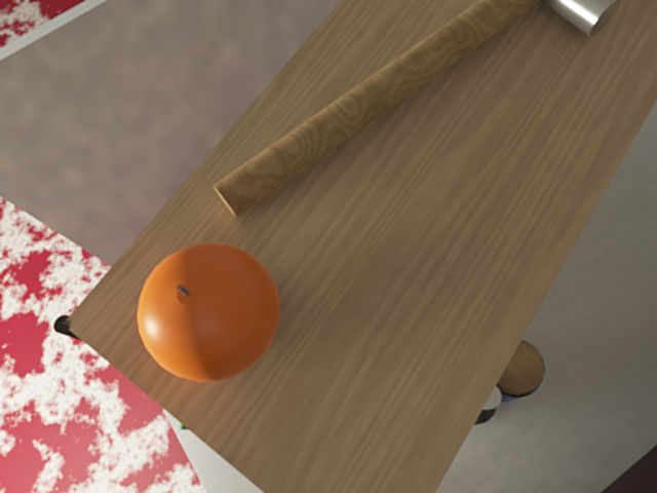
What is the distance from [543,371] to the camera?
0.677m

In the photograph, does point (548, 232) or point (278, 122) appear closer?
point (548, 232)

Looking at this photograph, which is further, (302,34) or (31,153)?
(302,34)

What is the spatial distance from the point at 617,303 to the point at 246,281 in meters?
0.796

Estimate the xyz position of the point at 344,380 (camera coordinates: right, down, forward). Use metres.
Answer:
(0.009, 0.076, 0.272)

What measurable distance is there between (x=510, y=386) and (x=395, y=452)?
1.576 ft

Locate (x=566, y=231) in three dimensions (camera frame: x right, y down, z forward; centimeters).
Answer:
(14.5, -0.9, 29.1)

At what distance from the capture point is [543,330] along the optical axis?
0.817 m

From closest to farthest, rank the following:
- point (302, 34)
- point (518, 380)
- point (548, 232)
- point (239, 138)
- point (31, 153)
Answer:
point (548, 232), point (239, 138), point (518, 380), point (31, 153), point (302, 34)

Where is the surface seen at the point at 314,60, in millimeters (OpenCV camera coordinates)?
(-10, -140, 361)

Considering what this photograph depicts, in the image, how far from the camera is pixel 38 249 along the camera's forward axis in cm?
170.5

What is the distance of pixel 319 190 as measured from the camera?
0.319 m

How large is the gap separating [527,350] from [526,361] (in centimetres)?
1.5

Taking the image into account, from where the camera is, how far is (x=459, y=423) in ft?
0.847

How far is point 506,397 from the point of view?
27.85 inches

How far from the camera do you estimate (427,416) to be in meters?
0.261

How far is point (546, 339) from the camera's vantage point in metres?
0.811

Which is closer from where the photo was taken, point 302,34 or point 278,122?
point 278,122

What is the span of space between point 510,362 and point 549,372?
0.154 m

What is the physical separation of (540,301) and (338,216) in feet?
0.432

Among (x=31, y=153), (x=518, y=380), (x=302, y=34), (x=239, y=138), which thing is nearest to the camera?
(x=239, y=138)

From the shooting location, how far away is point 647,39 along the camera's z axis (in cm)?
33.7

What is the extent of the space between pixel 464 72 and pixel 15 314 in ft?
5.767
